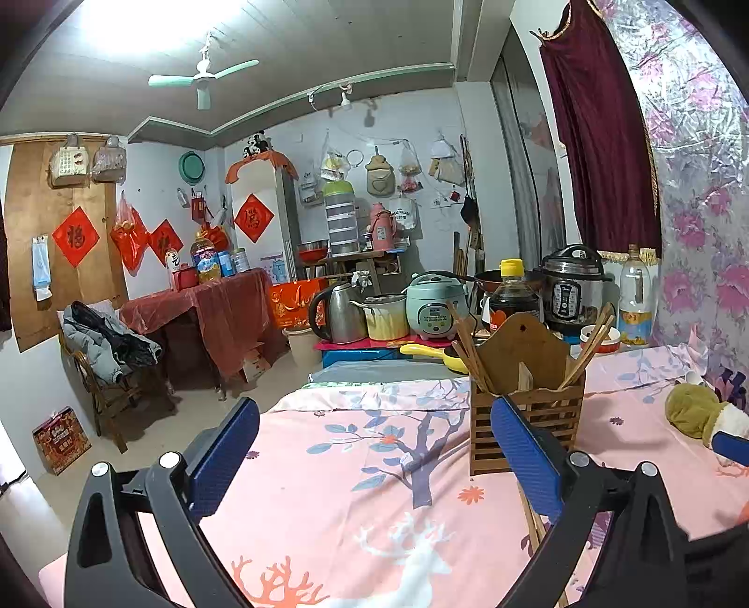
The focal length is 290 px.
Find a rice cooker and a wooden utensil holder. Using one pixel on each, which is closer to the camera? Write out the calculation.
Rice cooker: pixel (430, 292), depth ≈ 92.7 cm
Wooden utensil holder: pixel (560, 421), depth ≈ 28.1 cm
Compare the depths: 28.1 < 92.7
Closer to the camera: wooden utensil holder
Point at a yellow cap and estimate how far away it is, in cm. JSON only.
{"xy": [513, 267], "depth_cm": 35.6}
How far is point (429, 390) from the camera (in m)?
0.573
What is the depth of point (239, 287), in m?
1.772
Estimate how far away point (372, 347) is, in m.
0.993
